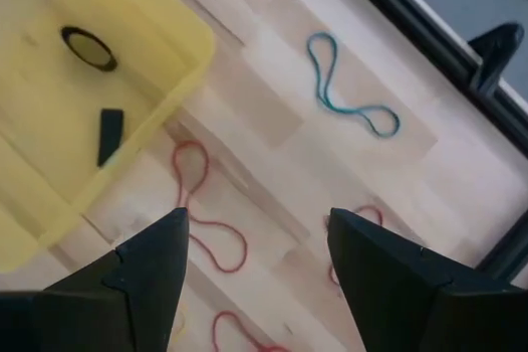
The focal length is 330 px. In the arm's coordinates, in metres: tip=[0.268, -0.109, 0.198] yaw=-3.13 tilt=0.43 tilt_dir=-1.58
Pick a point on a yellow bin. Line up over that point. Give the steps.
Yellow bin: pixel (11, 97)
Spot straight below the gripper: (243, 204)
Error right in the image: about -0.224 m
Error up in the image: about 0.102 m
Image right, in the arm's axes = (cos(yaw), sin(yaw)) = (cos(-3.13), sin(-3.13)) = (-1.000, -0.012)
Image up, in the arm's axes = (-sin(yaw), cos(yaw)) = (0.012, -1.000)
Move = error right * image right + error up * image up = -0.224 * (-1.000, -0.012) + 0.102 * (0.012, -1.000) = (0.225, -0.099) m
New position = tip + move = (0.268, -0.109) + (0.225, -0.099) = (0.493, -0.208) m
Length of the move = sqrt(0.225^2 + (-0.099)^2) = 0.246 m
Lined up already (within 0.02 m)? 0.246 >= 0.02, so no
